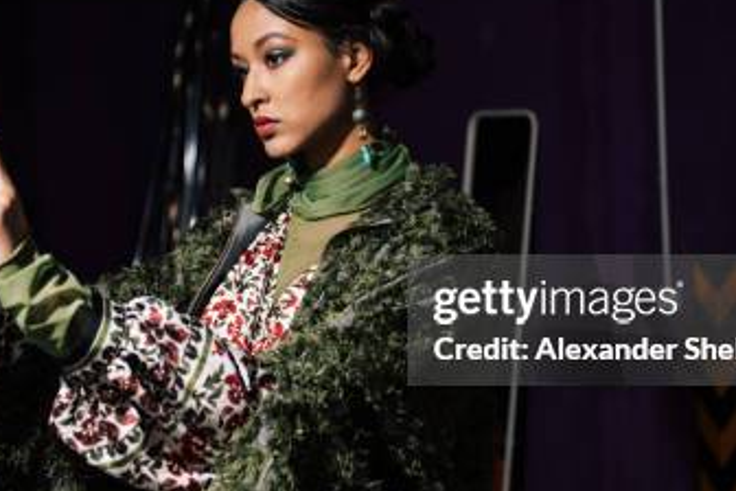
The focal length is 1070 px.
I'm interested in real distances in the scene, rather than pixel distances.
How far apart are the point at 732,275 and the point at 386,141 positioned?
7.55 feet

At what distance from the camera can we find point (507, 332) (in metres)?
1.73

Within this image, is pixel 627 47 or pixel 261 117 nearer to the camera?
pixel 261 117

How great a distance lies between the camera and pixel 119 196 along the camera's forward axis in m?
5.28

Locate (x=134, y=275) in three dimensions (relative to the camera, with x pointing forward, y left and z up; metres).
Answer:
(1.43, 0.31, -0.04)

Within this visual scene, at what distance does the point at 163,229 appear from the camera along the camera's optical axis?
4.65m

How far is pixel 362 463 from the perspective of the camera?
1177 mm

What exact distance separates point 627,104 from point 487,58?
1.75ft

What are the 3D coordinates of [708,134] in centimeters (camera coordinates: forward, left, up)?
(346, -107, 35)

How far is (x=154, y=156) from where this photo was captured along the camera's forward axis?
5168 millimetres

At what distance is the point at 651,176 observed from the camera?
3413 millimetres

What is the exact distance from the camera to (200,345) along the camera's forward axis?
40.3 inches

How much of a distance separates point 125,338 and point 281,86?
46 cm

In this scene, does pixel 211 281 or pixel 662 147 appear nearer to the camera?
pixel 211 281

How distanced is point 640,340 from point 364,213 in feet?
7.11

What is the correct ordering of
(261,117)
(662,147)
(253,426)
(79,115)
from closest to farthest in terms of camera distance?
(253,426), (261,117), (662,147), (79,115)

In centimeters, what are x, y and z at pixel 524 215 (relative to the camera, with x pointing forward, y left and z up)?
(330, -47, 9)

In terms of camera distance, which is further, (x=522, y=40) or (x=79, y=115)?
(x=79, y=115)

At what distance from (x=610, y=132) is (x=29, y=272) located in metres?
2.74

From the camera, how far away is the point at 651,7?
335 cm

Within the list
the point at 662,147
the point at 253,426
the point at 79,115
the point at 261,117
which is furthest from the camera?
the point at 79,115

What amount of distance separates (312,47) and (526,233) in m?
2.05

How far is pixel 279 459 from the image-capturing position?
107cm
